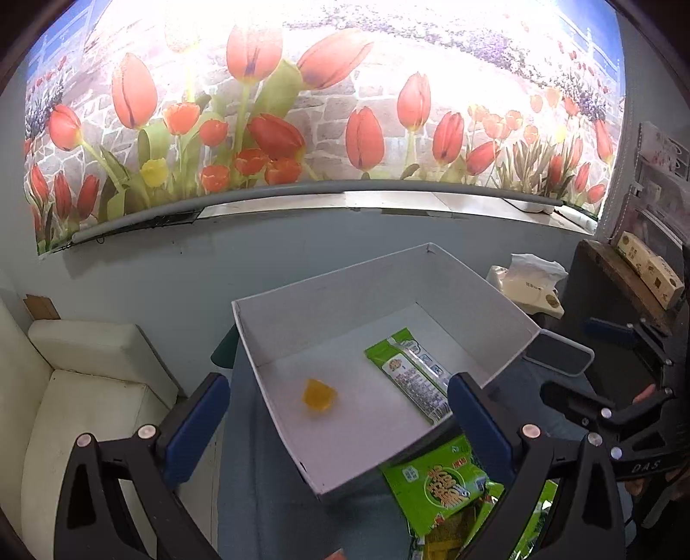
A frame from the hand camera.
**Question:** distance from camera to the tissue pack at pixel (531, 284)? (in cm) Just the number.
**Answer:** 35.8

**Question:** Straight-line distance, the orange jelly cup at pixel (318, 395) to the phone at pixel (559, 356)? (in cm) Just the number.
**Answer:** 37.3

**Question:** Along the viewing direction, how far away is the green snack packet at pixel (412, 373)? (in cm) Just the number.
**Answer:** 31.8

